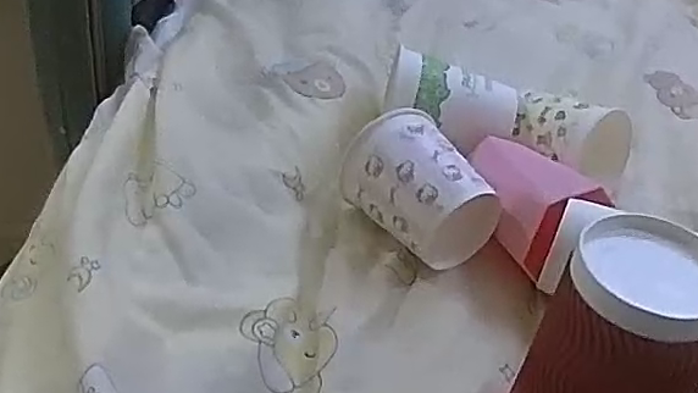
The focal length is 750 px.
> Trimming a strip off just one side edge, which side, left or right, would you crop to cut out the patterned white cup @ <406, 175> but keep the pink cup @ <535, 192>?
Left.
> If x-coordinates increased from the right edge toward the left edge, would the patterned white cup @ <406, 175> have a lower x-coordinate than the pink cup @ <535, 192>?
No.
